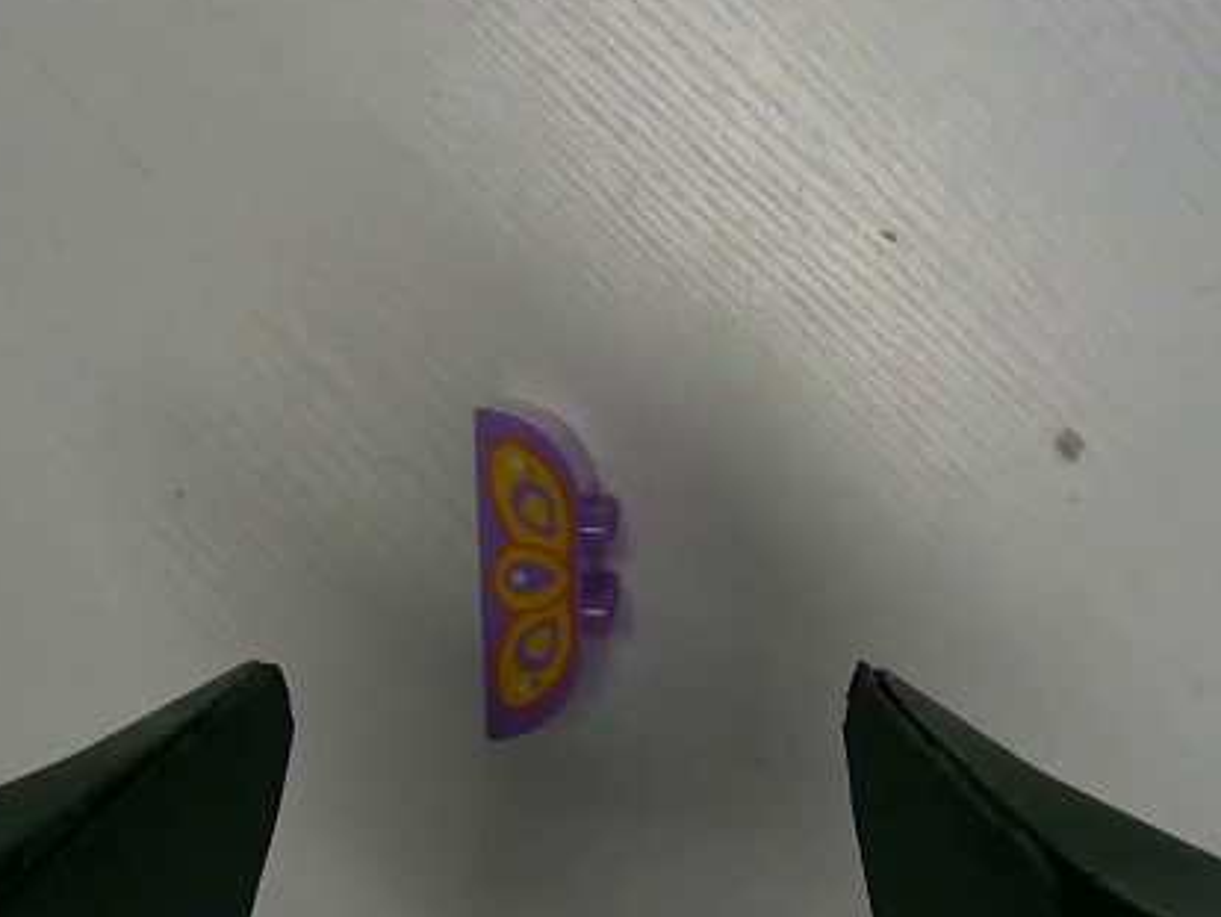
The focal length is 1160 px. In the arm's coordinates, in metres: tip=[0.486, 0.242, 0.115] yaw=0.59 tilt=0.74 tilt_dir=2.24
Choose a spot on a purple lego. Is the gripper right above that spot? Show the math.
Purple lego: pixel (550, 591)
Where the gripper would land: (612, 587)
Offset right in the image ≈ -0.010 m
Offset up in the image ≈ 0.002 m
Image right, in the arm's axes = (cos(yaw), sin(yaw)) = (cos(0.59), sin(0.59)) = (0.831, 0.556)
Image up, in the arm's axes = (-sin(yaw), cos(yaw)) = (-0.556, 0.831)
Move = offset right · image right + offset up · image up = -0.010 · (0.831, 0.556) + 0.002 · (-0.556, 0.831) = (-0.009, -0.004) m
Target = tip + move = (0.486, 0.242) + (-0.009, -0.004) = (0.477, 0.238) m
Length of the move = √((-0.009)² + (-0.004)²) = 0.010 m
Lined up (within 0.02 m)? 0.010 < 0.02, so yes
